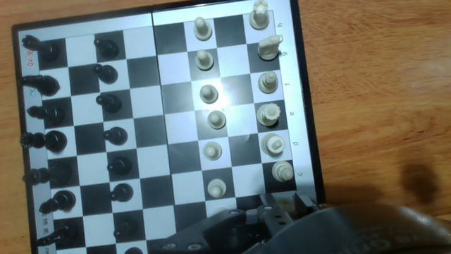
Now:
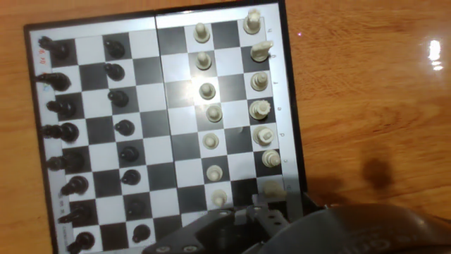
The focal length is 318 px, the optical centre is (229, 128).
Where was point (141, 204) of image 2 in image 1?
[133, 224]
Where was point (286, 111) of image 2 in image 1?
[299, 116]
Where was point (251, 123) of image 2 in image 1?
[259, 130]
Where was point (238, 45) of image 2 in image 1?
[244, 42]
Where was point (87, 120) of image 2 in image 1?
[75, 127]
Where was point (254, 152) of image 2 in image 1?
[263, 164]
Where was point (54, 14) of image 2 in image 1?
[46, 14]
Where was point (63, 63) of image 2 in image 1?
[52, 65]
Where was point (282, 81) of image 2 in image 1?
[294, 82]
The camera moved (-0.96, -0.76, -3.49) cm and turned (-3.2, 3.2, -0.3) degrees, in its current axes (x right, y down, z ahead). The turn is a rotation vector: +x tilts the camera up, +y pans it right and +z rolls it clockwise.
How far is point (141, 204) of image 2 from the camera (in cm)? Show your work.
Same point in image 1: (133, 224)
Lens distortion: small
Corrected for the turn = (133, 224) rotated by (3.2, -3.2, 0.3) degrees = (114, 206)
Parallax in x = 114 - 141 = -27 px
Pixels from centre = 114 - 229 = -115 px
Depth = (focal length × move right - pixels from centre × move ahead) / parallax = (318 × (-0.96) - (-115) × (-3.49)) / (-27) = (-305.28 - 401.35) / (-27) = -706.63 / (-27) = 26.2 cm
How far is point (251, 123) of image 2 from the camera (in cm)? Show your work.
Same point in image 1: (259, 130)
Lens distortion: small
Corrected for the turn = (259, 130) rotated by (3.2, -3.2, 0.3) degrees = (241, 112)
Parallax in y = 112 - 123 = -11 px
Pixels from centre = 112 - 128 = -16 px
Depth = (focal length × move down - pixels from centre × move ahead) / parallax = (318 × (-0.76) - (-16) × (-3.49)) / (-11) = (-241.68 - 55.84) / (-11) = -297.52 / (-11) = 27.0 cm
